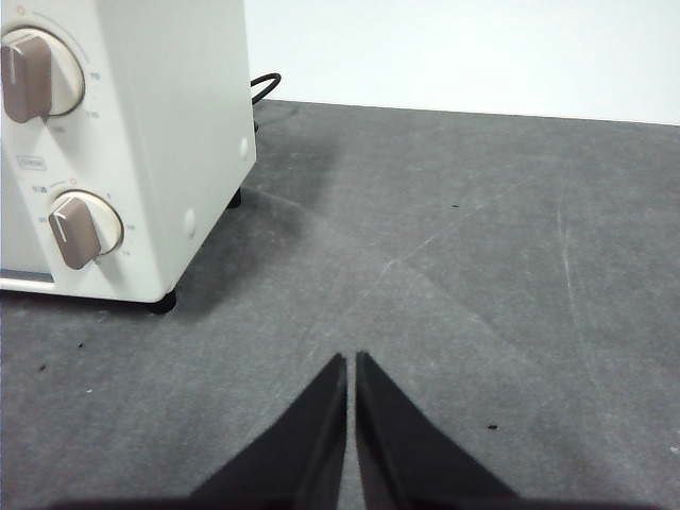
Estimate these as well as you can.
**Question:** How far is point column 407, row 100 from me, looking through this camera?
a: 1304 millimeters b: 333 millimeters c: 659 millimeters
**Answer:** c

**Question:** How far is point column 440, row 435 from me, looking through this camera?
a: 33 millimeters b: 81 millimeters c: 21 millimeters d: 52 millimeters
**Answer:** b

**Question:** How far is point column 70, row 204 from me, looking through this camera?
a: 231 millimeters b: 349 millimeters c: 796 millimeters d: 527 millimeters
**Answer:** a

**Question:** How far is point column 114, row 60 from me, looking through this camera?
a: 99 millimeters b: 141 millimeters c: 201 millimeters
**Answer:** c

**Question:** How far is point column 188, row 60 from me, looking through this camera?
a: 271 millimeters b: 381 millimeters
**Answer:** a

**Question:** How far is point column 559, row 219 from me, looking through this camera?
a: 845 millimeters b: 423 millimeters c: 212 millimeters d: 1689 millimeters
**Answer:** b

